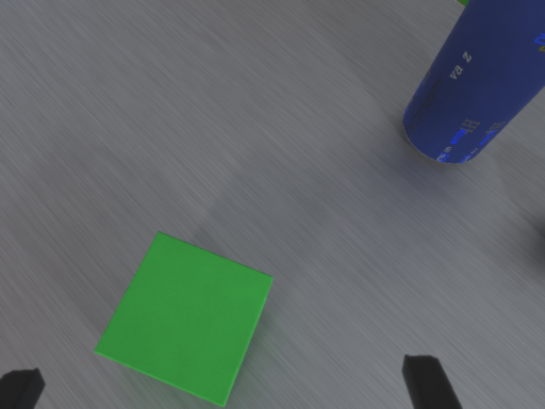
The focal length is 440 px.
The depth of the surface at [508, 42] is 18.6 cm.
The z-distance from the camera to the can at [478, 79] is 20.8 cm.
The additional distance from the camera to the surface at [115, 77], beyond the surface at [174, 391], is 7.2 cm.
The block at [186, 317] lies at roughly 17.0 cm from the camera.
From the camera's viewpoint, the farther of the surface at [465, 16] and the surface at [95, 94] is the surface at [95, 94].
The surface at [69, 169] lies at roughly 24.8 cm from the camera.
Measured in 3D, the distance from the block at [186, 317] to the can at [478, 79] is 17.0 cm.
